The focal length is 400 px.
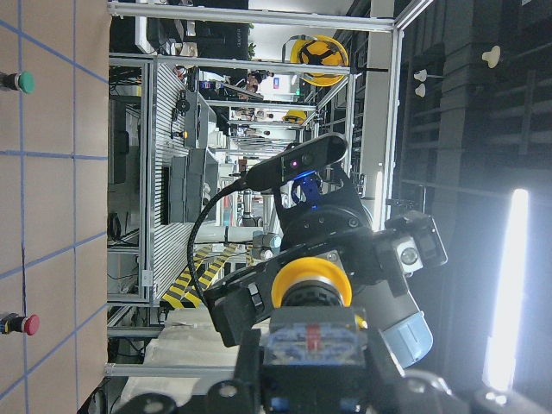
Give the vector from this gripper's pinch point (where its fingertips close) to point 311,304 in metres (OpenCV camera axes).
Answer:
(0.002, -0.017, 0.010)

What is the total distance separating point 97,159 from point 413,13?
1.013 meters

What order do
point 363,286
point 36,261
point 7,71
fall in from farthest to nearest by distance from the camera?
point 36,261, point 7,71, point 363,286

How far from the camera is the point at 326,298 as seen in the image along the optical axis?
171 mm

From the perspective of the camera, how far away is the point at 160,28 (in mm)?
1896

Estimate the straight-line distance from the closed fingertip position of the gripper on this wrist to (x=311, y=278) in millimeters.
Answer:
35

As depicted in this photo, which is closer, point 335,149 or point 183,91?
point 335,149

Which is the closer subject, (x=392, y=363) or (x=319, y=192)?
(x=392, y=363)

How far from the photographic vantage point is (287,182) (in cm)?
31.8

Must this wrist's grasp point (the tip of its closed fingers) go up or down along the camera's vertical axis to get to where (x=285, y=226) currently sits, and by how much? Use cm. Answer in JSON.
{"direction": "up", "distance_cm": 4.3}

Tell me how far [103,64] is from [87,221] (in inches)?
18.88

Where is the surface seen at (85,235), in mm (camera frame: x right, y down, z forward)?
(-551, 76, 1144)

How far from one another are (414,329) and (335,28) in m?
1.140

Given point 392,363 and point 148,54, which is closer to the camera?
point 392,363

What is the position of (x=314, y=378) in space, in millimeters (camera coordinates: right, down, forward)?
(11, 50, 119)

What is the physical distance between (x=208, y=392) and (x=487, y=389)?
7.3 centimetres

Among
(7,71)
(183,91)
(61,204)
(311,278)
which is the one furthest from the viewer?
(183,91)

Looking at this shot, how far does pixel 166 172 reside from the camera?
77.97 inches

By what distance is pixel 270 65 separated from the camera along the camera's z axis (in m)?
1.733

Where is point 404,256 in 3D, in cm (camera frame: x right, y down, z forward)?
(7.0, 2.7, 22.1)

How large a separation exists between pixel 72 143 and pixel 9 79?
35.2 centimetres

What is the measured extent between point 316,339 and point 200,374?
128.8 centimetres

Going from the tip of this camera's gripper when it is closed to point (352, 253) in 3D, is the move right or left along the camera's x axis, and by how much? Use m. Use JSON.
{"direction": "right", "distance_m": 0.033}

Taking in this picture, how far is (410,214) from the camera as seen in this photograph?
0.258 m

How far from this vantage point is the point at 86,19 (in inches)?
42.54

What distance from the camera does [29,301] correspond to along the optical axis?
2.853 ft

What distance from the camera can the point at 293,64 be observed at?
1.751 metres
